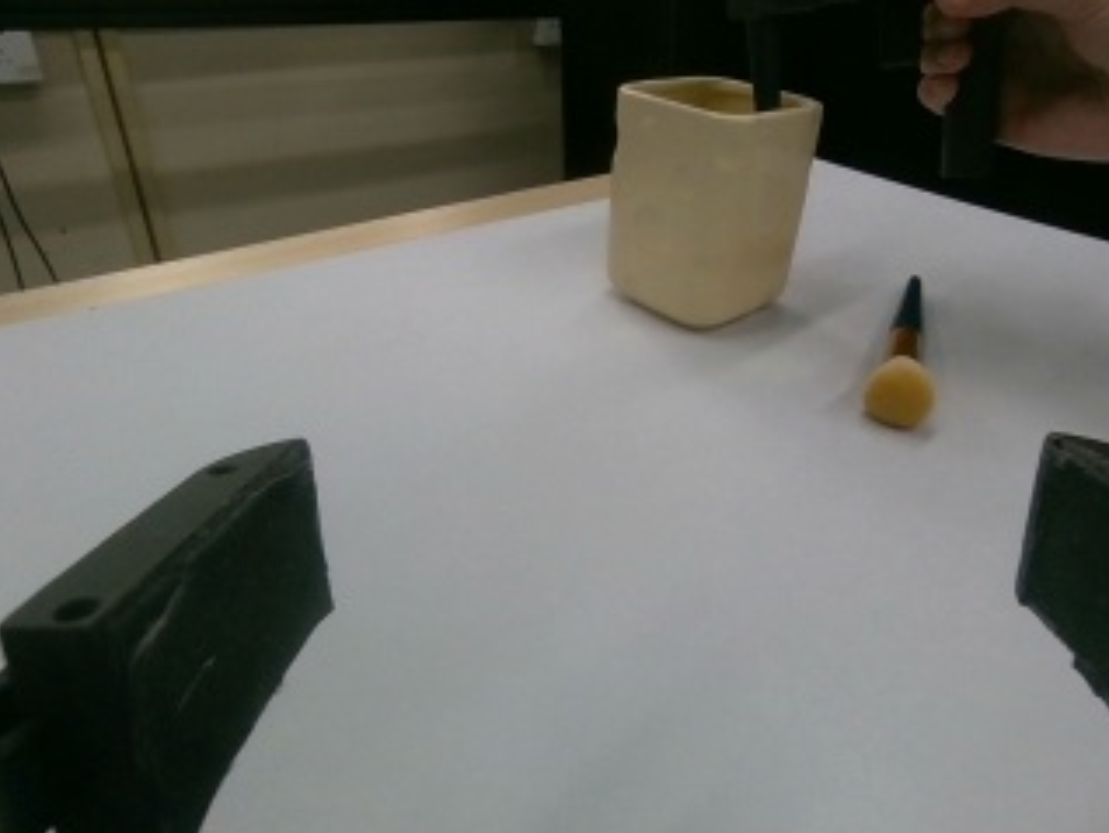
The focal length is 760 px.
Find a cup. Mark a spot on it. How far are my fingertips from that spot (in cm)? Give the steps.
Where the fingertips would meet: pixel (661, 469), depth ≈ 11.4 cm
Cup: pixel (713, 165), depth ≈ 34.3 cm
Ahead = object depth - fingertip depth = 34.3 - 11.4 = 22.9 cm
Right of the fingertips ≈ 4.3 cm
Down from the fingertips ≈ -12.3 cm
Distance = √(ahead² + right² + down²) = √(22.9² + 4.3² + (-12.3)²) = 26.3 cm
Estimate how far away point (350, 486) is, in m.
0.273
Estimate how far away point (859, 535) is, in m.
0.269
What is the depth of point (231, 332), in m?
0.361
